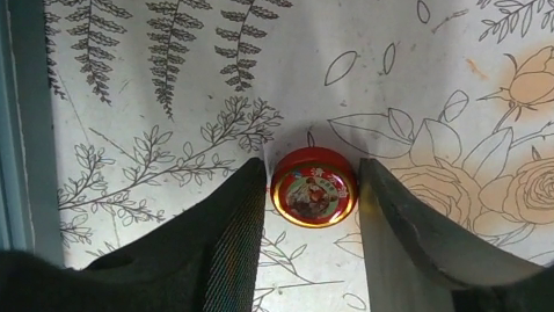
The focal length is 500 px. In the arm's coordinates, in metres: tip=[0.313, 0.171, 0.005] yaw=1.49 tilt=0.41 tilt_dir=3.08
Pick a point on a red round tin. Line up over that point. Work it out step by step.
Red round tin: at (314, 184)
Going straight down, the gripper lands at: (311, 168)
Offset right in the image ~ 0.000 m
Offset up in the image ~ -0.004 m
Image right, in the arm's axes = (cos(yaw), sin(yaw)) = (cos(1.49), sin(1.49)) = (0.081, 0.997)
Image up, in the arm's axes = (-sin(yaw), cos(yaw)) = (-0.997, 0.081)
Move = offset right * image right + offset up * image up = 0.000 * (0.081, 0.997) + (-0.004) * (-0.997, 0.081) = (0.004, 0.000) m
New position = tip + move = (0.313, 0.171) + (0.004, 0.000) = (0.317, 0.171) m
Length of the move = sqrt(0.004**2 + 0.000**2) = 0.004 m
Lined up before the move (within 0.02 m)? 0.004 < 0.02, so yes
